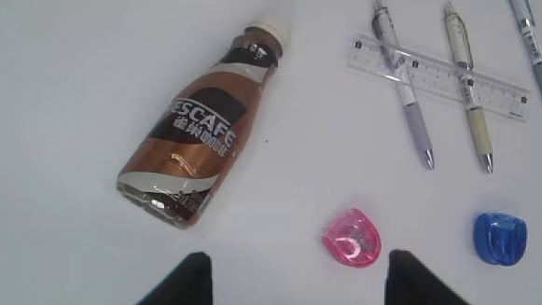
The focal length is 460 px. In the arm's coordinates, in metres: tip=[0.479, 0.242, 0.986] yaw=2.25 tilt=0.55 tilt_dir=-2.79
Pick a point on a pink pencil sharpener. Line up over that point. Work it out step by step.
Pink pencil sharpener: at (352, 239)
Spot straight below the gripper: (237, 250)
Gap right in the image ≈ 0.083 m
Gap up in the image ≈ 0.009 m
Image right, in the arm's axes = (cos(yaw), sin(yaw)) = (cos(2.25), sin(2.25)) = (-0.628, 0.778)
Image up, in the arm's axes = (-sin(yaw), cos(yaw)) = (-0.778, -0.628)
Move = gap right * image right + gap up * image up = 0.083 * (-0.628, 0.778) + 0.009 * (-0.778, -0.628) = (-0.059, 0.059) m
Goal = tip + move = (0.479, 0.242) + (-0.059, 0.059) = (0.420, 0.301) m
Length of the move = sqrt((-0.059)^2 + 0.059^2) = 0.083 m
Already lined up (within 0.02 m)? 0.083 >= 0.02, so no
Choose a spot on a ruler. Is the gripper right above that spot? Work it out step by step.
Ruler: at (435, 74)
Spot straight below the gripper: (237, 250)
Gap right in the image ≈ 0.159 m
Gap up in the image ≈ 0.144 m
Image right, in the arm's axes = (cos(yaw), sin(yaw)) = (cos(2.25), sin(2.25)) = (-0.628, 0.778)
Image up, in the arm's axes = (-sin(yaw), cos(yaw)) = (-0.778, -0.628)
Move = gap right * image right + gap up * image up = 0.159 * (-0.628, 0.778) + 0.144 * (-0.778, -0.628) = (-0.212, 0.033) m
Goal = tip + move = (0.479, 0.242) + (-0.212, 0.033) = (0.267, 0.275) m
Length of the move = sqrt((-0.212)^2 + 0.033^2) = 0.215 m
Lined up (within 0.02 m)? 0.215 >= 0.02, so no
